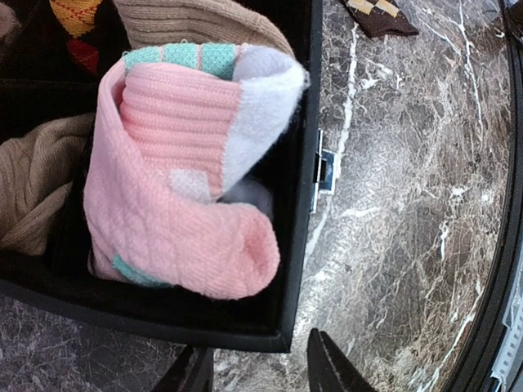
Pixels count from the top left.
Straight-line distance, gripper fingertips to the brown checked sock at (380, 18)?
A. 8.0 cm
B. 18.5 cm
C. 28.3 cm
D. 12.2 cm
C
